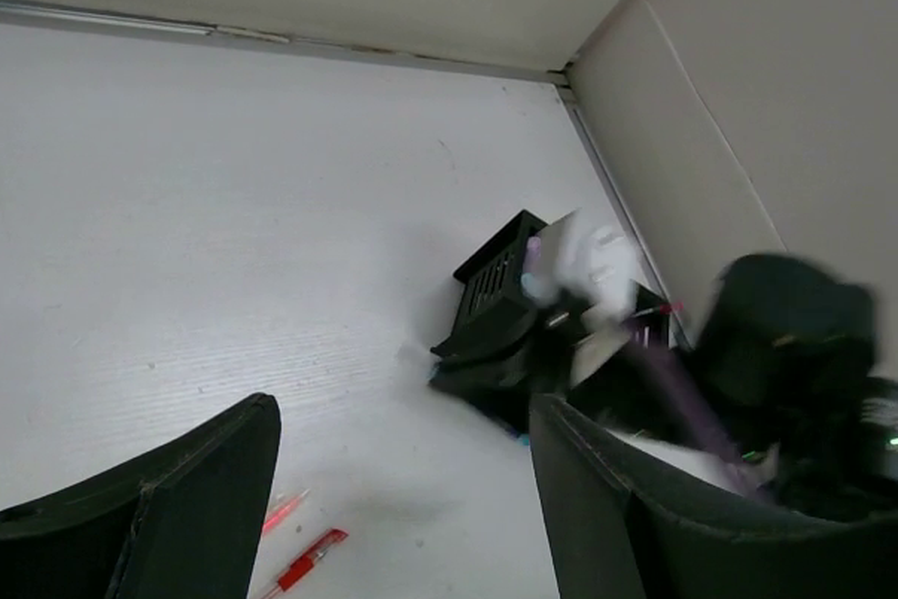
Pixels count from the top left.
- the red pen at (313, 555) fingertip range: 0.350 m
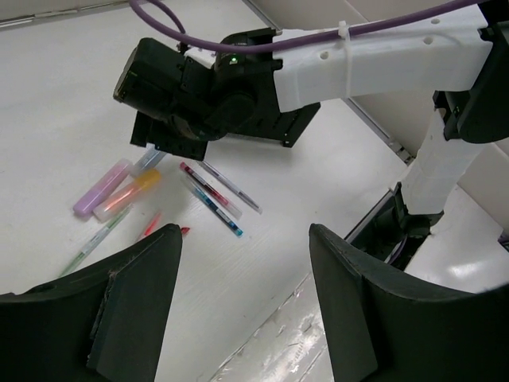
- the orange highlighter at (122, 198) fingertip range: 0.393 m
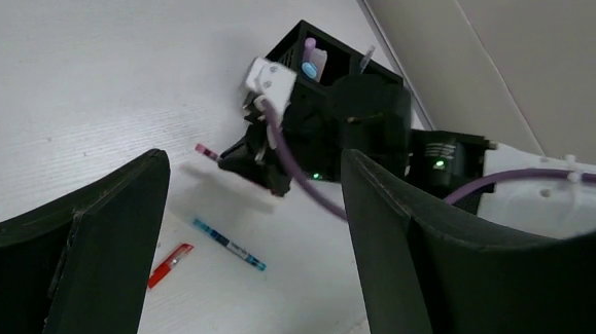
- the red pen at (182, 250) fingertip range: 0.365 m
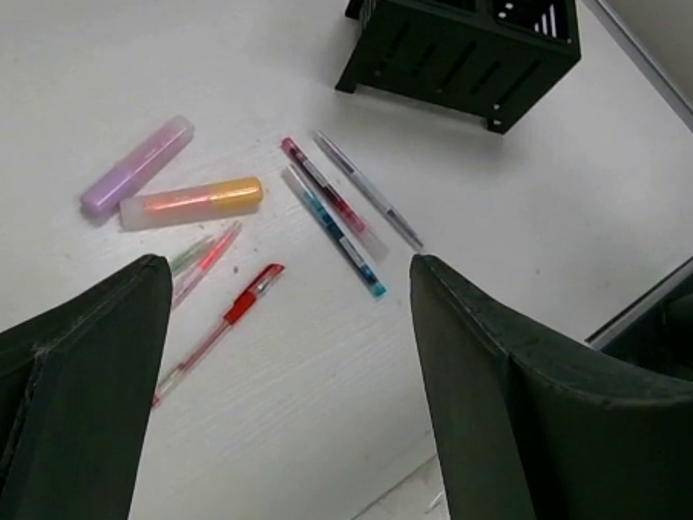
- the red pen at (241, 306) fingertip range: 0.337 m
